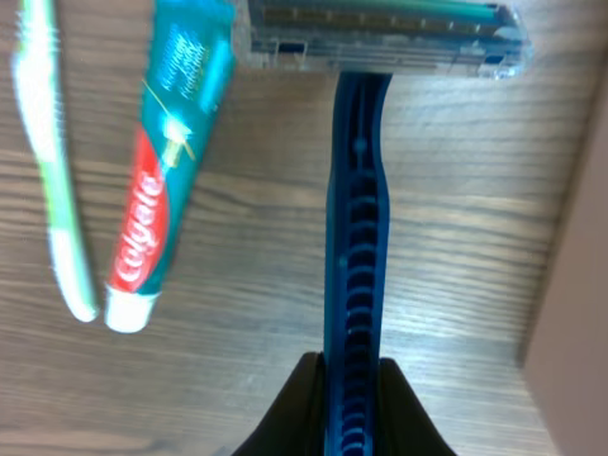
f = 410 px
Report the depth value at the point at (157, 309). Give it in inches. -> 8.4
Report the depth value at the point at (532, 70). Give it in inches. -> 6.0
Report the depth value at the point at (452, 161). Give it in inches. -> 6.6
